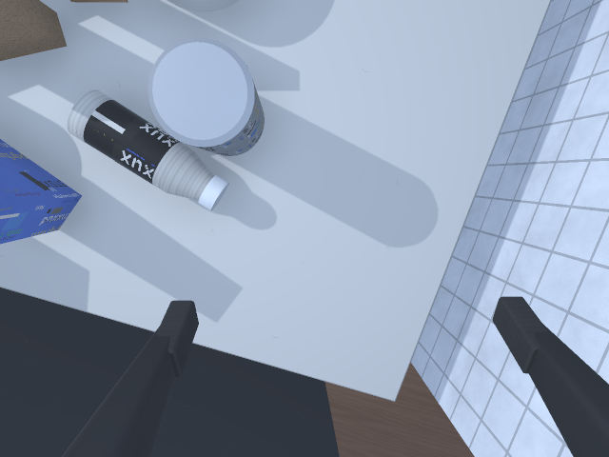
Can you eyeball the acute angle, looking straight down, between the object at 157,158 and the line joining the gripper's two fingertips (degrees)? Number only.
34
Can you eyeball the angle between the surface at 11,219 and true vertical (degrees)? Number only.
0
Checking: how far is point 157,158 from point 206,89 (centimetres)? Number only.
10.3
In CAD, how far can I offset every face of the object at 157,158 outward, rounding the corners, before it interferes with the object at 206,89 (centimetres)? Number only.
0.8
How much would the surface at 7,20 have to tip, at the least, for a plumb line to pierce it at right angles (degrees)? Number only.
90
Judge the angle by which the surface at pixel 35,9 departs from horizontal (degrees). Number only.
90
